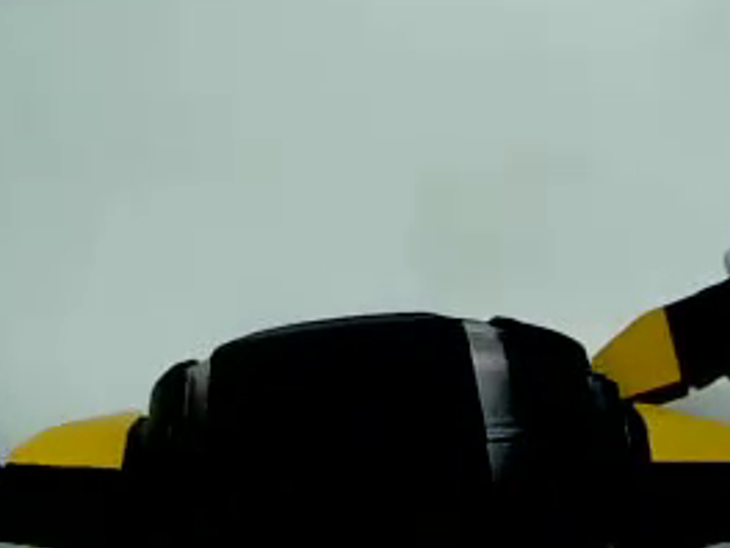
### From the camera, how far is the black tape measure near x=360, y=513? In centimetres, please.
Somewhere near 7.2 cm.

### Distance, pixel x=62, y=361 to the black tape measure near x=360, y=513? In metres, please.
0.120 m or so.

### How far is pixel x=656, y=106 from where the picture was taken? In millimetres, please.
Close to 264 mm.

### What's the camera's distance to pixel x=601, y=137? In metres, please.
0.243 m.

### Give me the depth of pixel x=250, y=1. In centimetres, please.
About 24.2 cm.

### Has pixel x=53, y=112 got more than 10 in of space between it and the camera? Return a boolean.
False

